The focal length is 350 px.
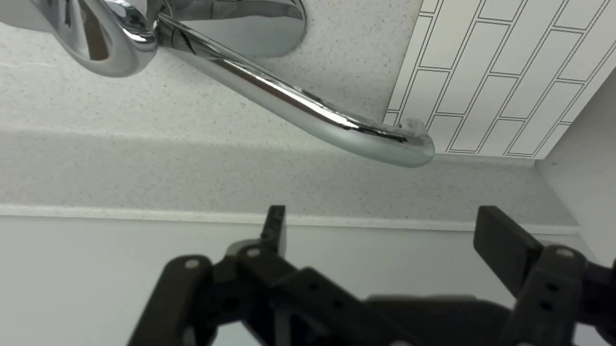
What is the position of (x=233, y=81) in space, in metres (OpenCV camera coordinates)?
(-0.052, -0.063, 0.239)

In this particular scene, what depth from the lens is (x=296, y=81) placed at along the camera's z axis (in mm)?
343

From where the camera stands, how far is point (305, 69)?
33.5 centimetres

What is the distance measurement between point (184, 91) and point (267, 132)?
0.306 ft

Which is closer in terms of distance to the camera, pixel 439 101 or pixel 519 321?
pixel 519 321

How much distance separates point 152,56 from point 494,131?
14.14 inches

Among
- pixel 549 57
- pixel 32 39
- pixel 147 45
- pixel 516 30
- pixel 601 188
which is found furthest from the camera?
pixel 601 188

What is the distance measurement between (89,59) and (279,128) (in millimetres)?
202

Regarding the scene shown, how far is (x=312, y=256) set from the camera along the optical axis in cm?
31.8

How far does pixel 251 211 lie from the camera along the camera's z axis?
0.324 metres

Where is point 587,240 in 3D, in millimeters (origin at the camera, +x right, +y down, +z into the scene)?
(297, 71, 379)

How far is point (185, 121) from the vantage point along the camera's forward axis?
1.199 feet

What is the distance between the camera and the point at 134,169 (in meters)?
0.341

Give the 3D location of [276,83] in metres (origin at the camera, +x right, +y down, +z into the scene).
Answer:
(-0.021, -0.059, 0.228)

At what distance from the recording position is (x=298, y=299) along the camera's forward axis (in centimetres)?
8.7

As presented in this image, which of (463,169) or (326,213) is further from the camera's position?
(463,169)

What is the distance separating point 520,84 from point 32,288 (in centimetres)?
47.2

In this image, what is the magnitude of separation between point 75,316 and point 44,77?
214mm

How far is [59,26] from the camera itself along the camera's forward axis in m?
0.192

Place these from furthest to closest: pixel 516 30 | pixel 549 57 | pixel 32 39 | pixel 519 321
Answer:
pixel 549 57 → pixel 516 30 → pixel 32 39 → pixel 519 321

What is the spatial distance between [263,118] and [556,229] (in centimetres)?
33.3

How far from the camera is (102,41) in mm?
200
